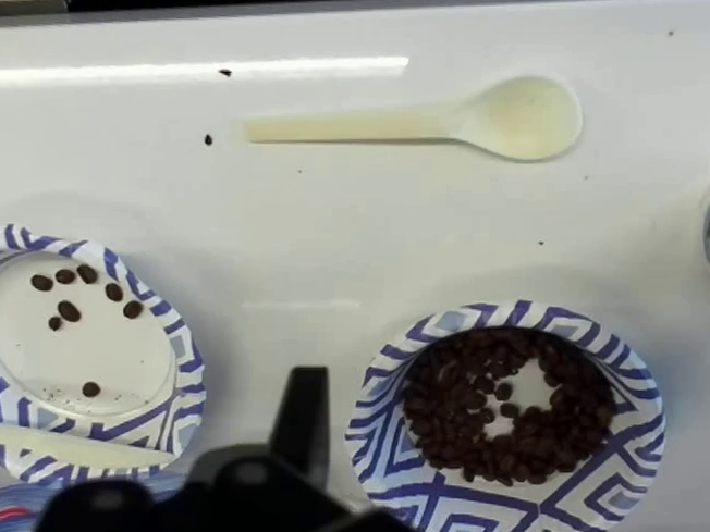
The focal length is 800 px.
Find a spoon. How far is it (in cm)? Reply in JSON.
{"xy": [517, 120], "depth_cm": 34.6}
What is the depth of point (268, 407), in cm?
42.9
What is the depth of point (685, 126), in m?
0.342
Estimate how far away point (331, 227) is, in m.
0.378
